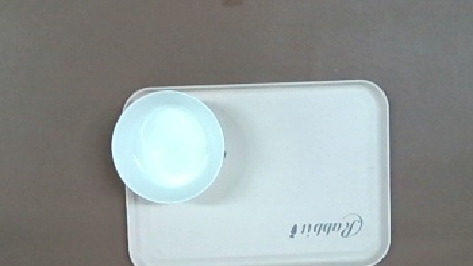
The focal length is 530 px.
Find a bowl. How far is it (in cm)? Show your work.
Pixel: (166, 135)
Endpoints: (168, 91), (168, 203)
Size in the image = 203 - 91 = 112 px
Physical size: about 12.1 cm
Depth = focal length * physical size / size in the image = 530 * 12.1 / 112 = 57.3 cm
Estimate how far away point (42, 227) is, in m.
0.610
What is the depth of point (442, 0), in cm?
59.7
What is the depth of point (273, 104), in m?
0.602
